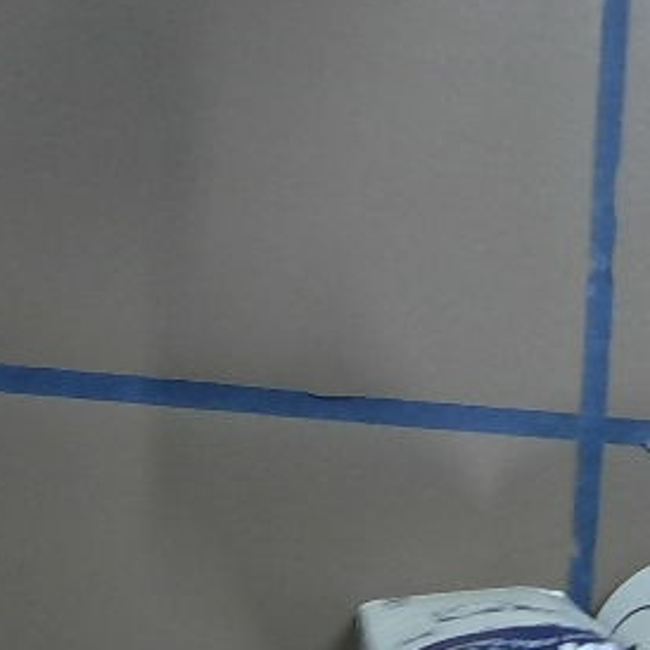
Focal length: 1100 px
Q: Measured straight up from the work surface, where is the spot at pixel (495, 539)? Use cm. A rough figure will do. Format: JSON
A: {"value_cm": 0}
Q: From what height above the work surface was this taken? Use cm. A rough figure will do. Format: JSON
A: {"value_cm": 40}
